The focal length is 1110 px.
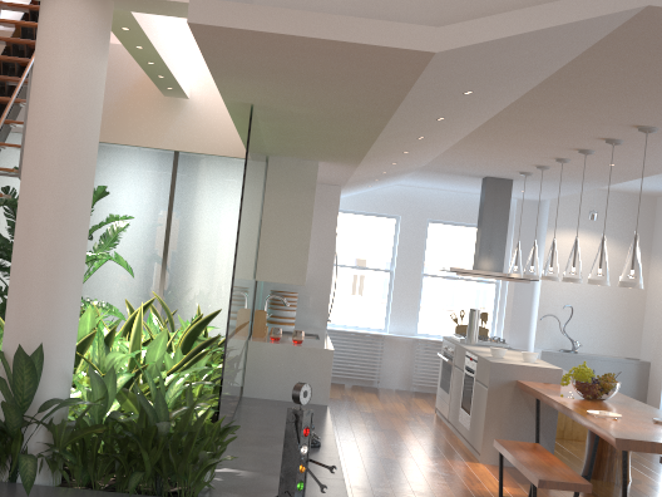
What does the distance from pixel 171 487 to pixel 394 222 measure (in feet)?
29.3

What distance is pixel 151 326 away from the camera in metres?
8.04

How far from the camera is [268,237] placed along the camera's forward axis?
8.72 metres

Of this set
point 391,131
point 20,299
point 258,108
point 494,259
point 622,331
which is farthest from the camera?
point 622,331

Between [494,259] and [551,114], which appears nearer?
[551,114]

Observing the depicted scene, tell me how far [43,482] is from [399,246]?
915 centimetres

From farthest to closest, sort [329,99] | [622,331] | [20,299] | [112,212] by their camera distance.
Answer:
1. [622,331]
2. [112,212]
3. [329,99]
4. [20,299]

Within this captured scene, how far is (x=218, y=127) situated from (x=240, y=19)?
5.44 meters

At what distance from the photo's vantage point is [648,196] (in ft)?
44.0

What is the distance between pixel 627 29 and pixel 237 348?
11.8ft

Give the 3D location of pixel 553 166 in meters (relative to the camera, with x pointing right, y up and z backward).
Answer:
(1.93, 0.71, -9.58)

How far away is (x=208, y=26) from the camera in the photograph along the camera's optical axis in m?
3.92

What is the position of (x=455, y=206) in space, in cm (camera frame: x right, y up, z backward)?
(156, 53, -1389)

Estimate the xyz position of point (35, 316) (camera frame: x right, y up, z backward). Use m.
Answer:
(-1.32, -0.30, -4.99)

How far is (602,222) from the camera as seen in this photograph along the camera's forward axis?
13396mm

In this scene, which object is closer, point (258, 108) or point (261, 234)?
point (258, 108)

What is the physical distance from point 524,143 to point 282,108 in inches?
116

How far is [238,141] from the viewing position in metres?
9.29

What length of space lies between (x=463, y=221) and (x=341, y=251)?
1570mm

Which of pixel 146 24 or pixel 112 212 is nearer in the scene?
pixel 146 24

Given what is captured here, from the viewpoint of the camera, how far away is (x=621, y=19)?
413cm

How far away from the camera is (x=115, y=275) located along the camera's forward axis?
9334 millimetres

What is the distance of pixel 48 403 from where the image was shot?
4.82 meters
